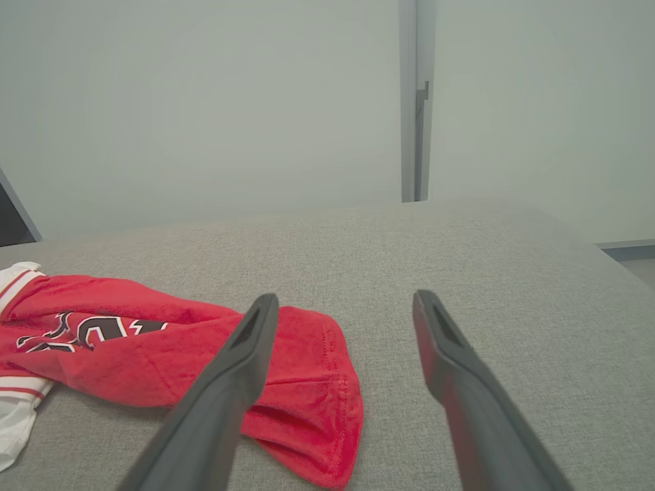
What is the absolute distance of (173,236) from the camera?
48.9 centimetres

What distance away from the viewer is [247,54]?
0.701m

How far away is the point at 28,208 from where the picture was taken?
87.4 centimetres

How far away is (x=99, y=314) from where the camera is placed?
27.2 centimetres

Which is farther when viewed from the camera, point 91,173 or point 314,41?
point 91,173

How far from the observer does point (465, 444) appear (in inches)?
2.49

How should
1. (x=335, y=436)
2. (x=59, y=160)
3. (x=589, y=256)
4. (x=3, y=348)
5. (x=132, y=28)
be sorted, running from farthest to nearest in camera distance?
(x=59, y=160), (x=132, y=28), (x=589, y=256), (x=3, y=348), (x=335, y=436)

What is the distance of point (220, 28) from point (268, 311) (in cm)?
75.3

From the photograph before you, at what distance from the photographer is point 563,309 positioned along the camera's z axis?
0.907 feet

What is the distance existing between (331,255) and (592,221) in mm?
843

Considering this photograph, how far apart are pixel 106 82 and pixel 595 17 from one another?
99.4 centimetres

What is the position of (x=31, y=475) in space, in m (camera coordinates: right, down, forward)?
(-0.190, 0.146, 0.202)

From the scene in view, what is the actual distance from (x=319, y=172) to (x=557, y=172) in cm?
57.2

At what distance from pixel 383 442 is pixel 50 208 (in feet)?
3.356

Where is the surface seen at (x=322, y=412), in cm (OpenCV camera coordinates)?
(-0.3, 10.3, 19.9)

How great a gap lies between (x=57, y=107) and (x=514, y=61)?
3.169ft

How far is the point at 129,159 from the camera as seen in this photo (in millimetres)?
806

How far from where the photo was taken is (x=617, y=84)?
70.6cm

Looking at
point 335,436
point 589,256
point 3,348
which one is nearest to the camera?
point 335,436

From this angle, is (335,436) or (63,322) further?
(63,322)

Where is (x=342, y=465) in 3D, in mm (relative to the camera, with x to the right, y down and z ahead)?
(8, 126, 182)

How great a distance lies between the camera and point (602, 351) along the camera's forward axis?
0.775ft
